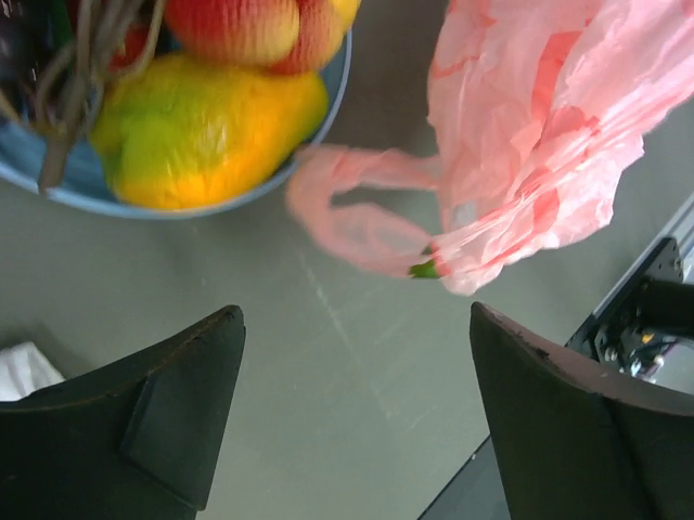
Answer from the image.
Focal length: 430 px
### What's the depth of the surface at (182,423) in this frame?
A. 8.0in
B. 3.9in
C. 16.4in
B

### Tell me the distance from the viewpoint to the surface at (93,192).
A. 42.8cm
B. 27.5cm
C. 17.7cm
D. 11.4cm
C

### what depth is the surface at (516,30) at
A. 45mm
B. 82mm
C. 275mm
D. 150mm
D

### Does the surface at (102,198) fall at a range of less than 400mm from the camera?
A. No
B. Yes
B

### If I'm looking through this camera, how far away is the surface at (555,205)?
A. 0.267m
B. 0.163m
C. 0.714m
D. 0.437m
B

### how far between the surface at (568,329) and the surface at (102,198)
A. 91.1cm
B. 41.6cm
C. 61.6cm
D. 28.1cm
B

